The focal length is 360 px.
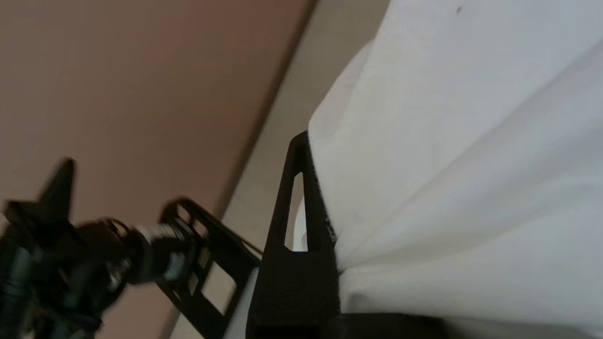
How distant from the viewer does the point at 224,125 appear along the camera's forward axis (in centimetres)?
109.2

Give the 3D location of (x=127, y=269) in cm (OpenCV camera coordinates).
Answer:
(-23.5, 13.4, 49.2)

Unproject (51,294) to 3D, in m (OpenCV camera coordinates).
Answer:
(-0.288, 0.144, 0.418)

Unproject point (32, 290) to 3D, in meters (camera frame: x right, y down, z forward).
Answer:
(-0.296, 0.133, 0.398)

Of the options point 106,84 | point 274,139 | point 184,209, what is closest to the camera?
point 184,209

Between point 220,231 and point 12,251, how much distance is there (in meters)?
0.259

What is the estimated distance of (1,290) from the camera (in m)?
0.383

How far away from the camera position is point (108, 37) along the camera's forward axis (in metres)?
0.771

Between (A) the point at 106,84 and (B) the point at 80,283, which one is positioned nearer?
(B) the point at 80,283

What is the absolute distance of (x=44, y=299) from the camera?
0.409 meters

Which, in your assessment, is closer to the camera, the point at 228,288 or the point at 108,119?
the point at 228,288

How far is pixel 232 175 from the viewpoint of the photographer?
1.228m

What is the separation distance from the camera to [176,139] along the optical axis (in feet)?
3.324

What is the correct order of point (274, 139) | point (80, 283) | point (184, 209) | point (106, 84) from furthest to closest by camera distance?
point (274, 139) > point (106, 84) > point (184, 209) > point (80, 283)

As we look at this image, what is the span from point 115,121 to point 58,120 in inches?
4.72

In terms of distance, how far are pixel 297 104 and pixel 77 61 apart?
22.76 inches

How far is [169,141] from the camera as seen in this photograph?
3.287 ft

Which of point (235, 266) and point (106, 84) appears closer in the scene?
point (235, 266)

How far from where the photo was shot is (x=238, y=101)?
107.4 centimetres

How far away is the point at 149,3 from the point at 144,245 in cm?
55.0

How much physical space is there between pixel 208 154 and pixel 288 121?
267mm

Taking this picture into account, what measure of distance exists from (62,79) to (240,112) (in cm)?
47.4

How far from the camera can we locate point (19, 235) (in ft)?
1.261
